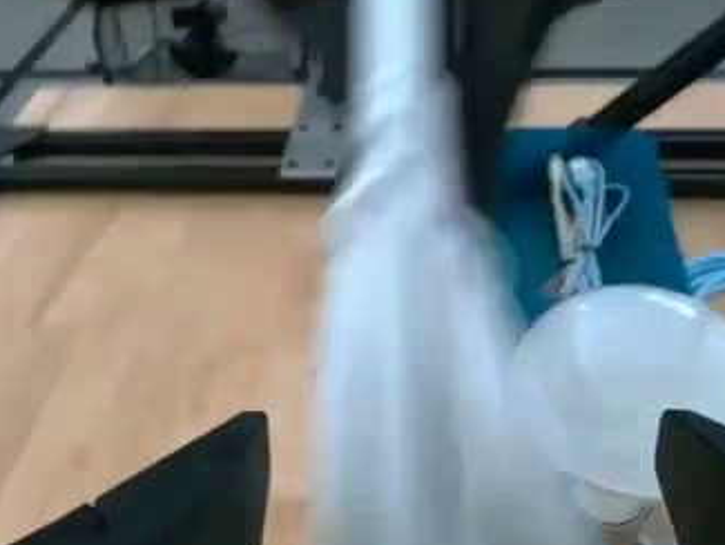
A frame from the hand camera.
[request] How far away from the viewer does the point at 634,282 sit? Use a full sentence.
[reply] In this image, the depth of the point at 634,282 is roughly 19.7 in.
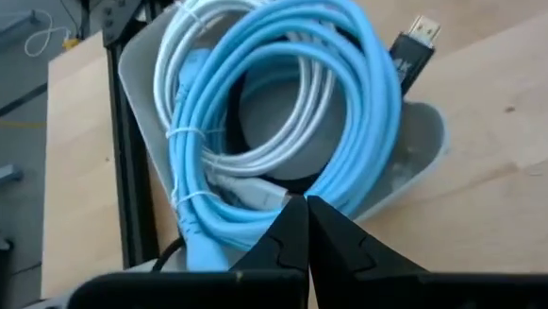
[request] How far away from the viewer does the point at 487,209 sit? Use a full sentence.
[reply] In this image, the depth of the point at 487,209 is roughly 7.3 in.
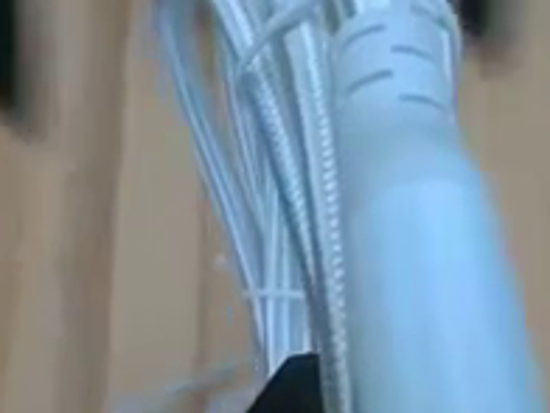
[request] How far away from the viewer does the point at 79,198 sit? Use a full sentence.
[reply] In this image, the depth of the point at 79,198 is roughly 18.3 in.
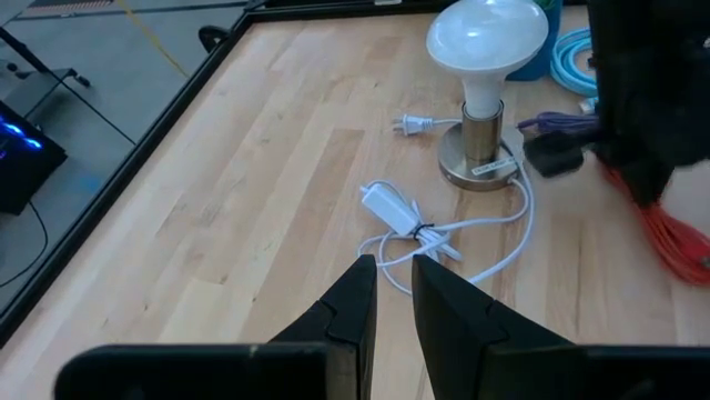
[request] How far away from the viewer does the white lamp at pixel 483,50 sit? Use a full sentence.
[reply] In this image, the depth of the white lamp at pixel 483,50 is roughly 11.0 in.
